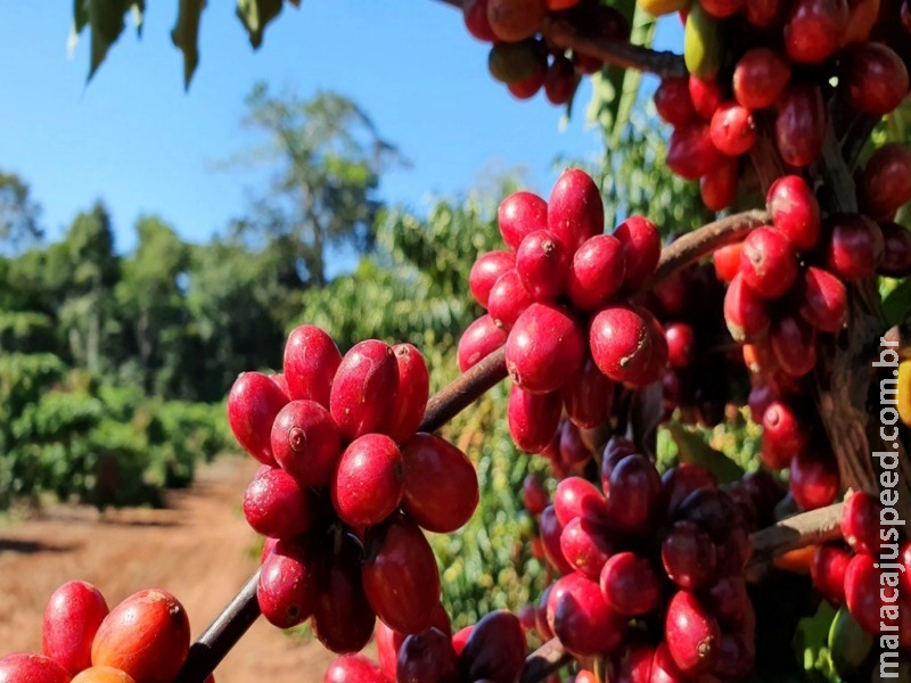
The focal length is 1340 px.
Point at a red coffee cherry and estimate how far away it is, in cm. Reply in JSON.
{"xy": [342, 598], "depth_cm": 17.1}
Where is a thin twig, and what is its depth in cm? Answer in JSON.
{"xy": [614, 50], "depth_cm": 22.4}
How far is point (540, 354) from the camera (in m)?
0.18
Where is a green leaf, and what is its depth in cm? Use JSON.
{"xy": [703, 453], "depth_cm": 26.4}
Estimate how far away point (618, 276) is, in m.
0.19
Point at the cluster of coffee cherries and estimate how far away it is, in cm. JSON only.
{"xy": [349, 488], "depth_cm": 16.3}
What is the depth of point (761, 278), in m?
0.21
